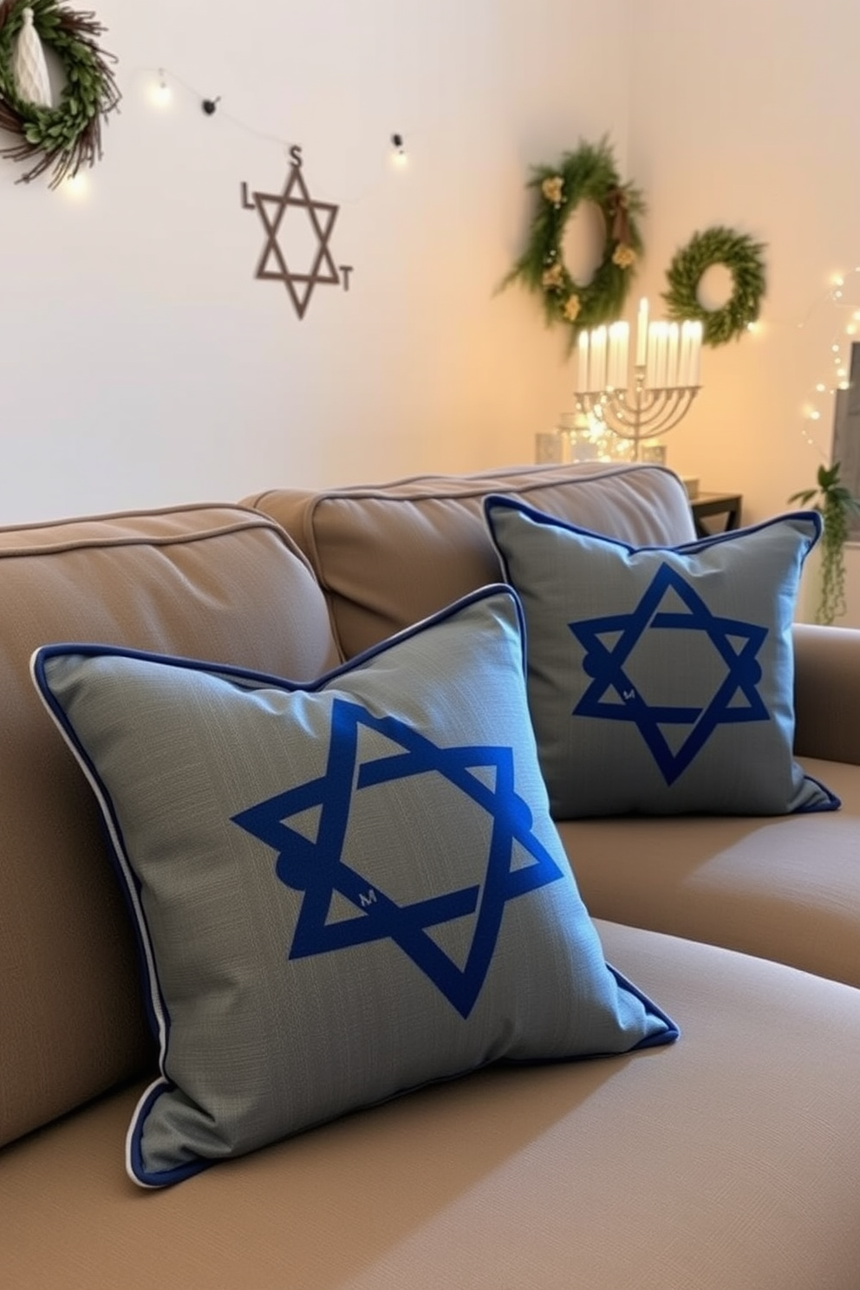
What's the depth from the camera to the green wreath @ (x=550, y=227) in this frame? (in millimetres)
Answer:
Roughly 4127 mm.
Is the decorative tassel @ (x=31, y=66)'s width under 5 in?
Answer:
Yes.
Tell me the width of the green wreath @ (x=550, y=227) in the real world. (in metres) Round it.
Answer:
Just about 0.26 m.
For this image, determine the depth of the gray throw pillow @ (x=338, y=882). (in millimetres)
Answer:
Depth: 1649 mm.
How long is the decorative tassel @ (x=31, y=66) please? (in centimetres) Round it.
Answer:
Best guess, 15 cm.
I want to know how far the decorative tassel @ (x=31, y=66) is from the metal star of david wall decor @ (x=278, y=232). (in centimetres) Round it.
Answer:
About 67 cm apart.
